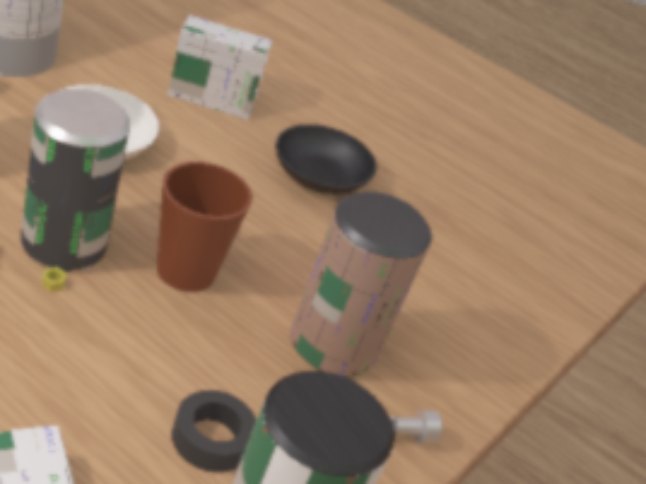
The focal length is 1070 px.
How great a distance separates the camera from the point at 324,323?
0.740 m

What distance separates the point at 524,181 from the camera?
1034 mm

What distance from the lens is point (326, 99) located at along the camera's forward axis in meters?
1.054

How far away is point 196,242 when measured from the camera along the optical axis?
75.1cm

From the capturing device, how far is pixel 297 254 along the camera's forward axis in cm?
86.1

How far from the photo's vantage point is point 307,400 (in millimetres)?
589

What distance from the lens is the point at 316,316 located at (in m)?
0.742

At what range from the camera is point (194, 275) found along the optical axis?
77.7cm
